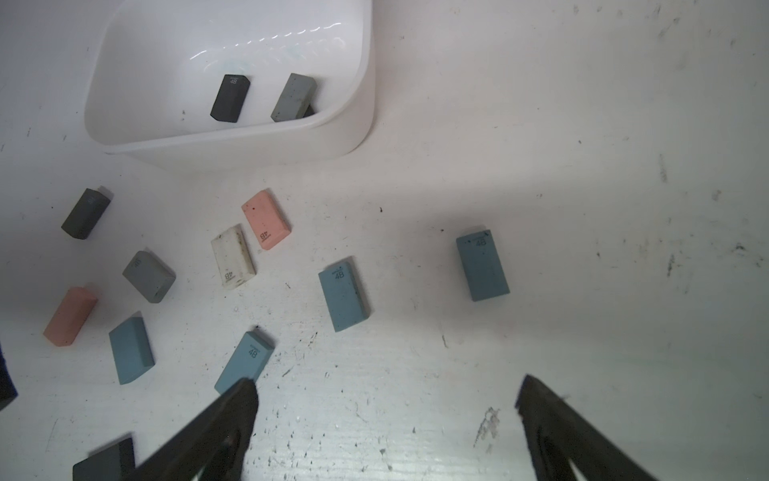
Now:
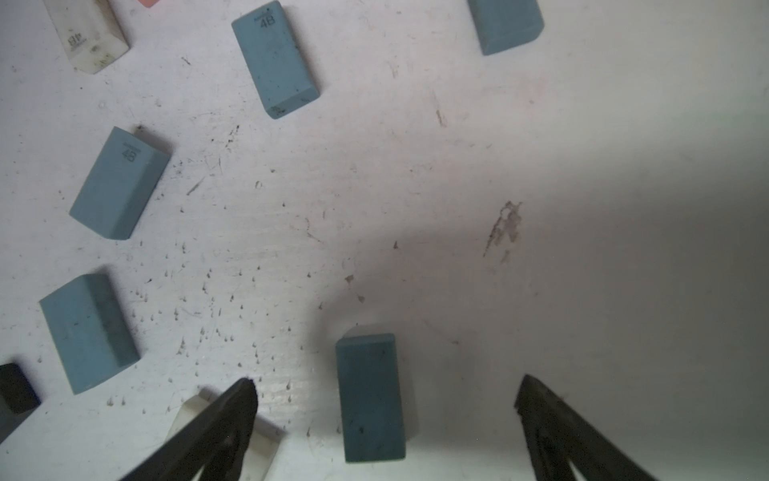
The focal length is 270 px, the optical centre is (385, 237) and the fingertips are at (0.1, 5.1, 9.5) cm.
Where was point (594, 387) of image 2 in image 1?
out of view
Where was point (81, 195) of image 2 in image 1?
[222, 376]
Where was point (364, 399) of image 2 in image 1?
out of view
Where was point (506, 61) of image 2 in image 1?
[488, 306]
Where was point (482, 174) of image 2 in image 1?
[473, 384]
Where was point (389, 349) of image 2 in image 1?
out of view
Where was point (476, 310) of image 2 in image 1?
out of view
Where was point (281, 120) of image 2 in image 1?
[343, 331]
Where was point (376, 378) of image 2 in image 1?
out of view
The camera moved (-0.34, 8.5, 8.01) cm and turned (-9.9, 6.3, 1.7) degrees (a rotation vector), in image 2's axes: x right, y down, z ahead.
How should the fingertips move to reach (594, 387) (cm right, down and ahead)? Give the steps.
In image 1: out of view, so can't triangulate
Estimated depth ~ 11.2 cm
Right of the camera ~ 8.7 cm
Down from the camera ~ 5.8 cm
From the fingertips = (right, down, depth) - fingertips = (8.7, 5.8, 11.2) - (0.1, 5.1, 9.5) = (8.6, 0.7, 1.7) cm
If I closed now, would that point be between the fingertips? no
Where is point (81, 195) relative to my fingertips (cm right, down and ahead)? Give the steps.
In image 1: (222, 376)
Lens distortion: small, but non-square pixels can throw off triangulation
Estimated depth ~ 12.5 cm
Right of the camera ~ -14.2 cm
Down from the camera ~ -1.8 cm
From the fingertips = (right, down, depth) - fingertips = (-14.2, -1.8, 12.5) - (0.1, 5.1, 9.5) = (-14.3, -6.9, 3.0) cm
If I closed now, would that point be between the fingertips? no
